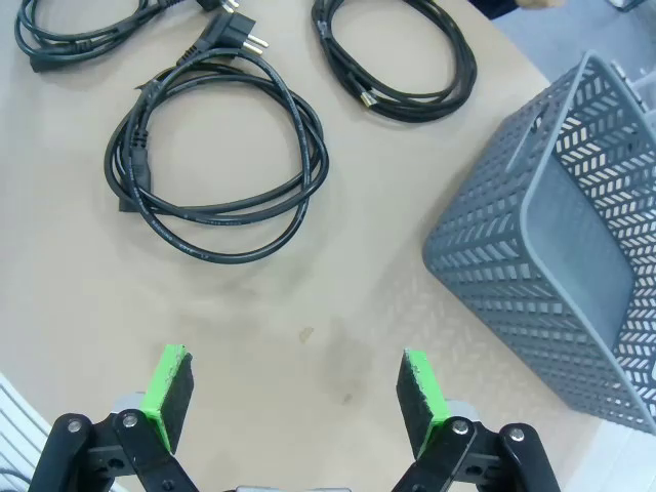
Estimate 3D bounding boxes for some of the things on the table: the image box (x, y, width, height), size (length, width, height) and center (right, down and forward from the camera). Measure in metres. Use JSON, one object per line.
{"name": "black power cable", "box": [105, 48, 224, 215], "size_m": [0.155, 0.154, 0.036], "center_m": [-0.072, -0.072, 0.248]}

